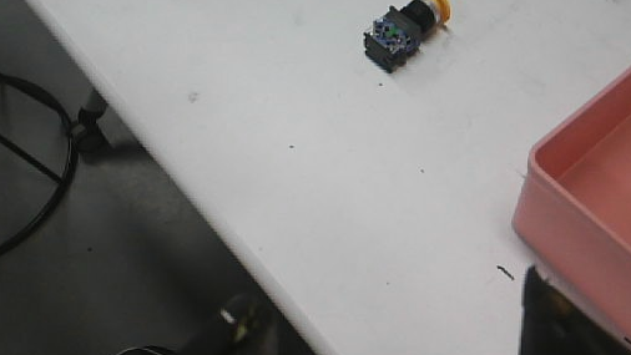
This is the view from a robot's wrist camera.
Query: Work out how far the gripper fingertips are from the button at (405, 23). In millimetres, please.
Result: 433
